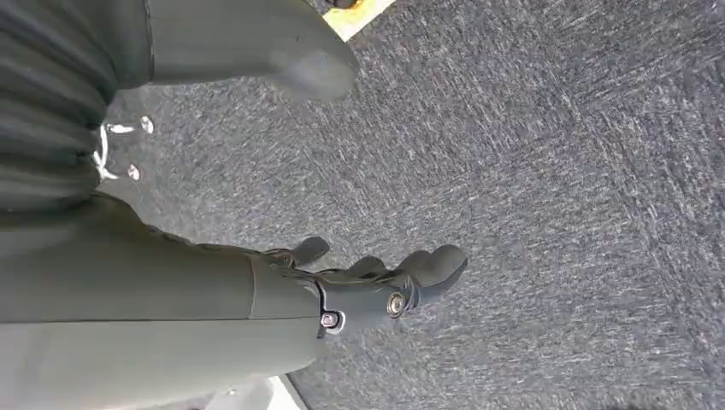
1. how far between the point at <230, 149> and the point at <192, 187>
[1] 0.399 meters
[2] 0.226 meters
2
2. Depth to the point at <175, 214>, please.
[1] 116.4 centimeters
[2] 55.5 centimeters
1
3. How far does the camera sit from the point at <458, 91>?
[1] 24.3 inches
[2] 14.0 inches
1
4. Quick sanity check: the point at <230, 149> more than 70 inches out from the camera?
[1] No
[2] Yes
1
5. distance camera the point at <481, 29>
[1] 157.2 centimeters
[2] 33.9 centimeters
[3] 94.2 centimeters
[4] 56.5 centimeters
4
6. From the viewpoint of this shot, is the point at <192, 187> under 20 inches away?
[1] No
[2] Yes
1
